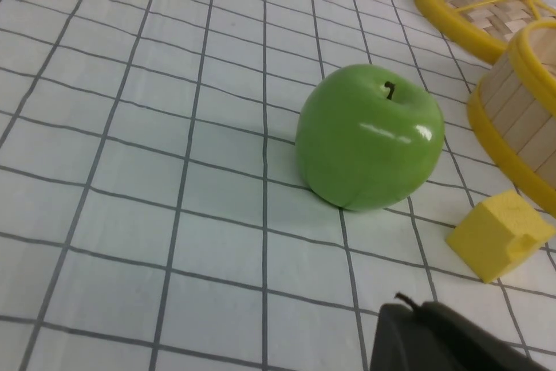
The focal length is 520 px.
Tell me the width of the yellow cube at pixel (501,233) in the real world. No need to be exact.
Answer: Roughly 2 inches.
